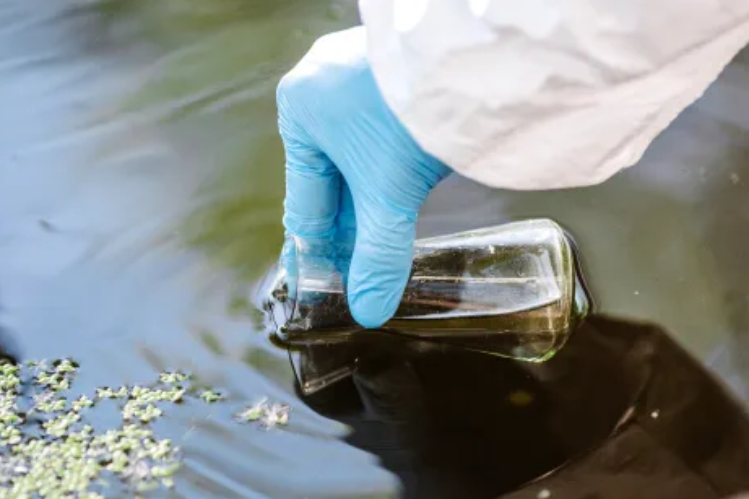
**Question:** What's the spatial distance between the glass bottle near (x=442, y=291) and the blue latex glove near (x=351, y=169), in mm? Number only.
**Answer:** 79

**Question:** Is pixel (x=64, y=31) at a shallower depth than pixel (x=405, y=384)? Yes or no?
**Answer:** No.

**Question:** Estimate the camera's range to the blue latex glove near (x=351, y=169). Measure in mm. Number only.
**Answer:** 648

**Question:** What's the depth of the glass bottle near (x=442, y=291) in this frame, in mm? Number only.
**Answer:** 688

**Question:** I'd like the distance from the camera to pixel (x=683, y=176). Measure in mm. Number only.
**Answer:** 745

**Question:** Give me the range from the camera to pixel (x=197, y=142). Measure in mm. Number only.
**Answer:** 763

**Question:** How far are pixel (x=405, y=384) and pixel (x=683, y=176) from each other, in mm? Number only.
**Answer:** 185

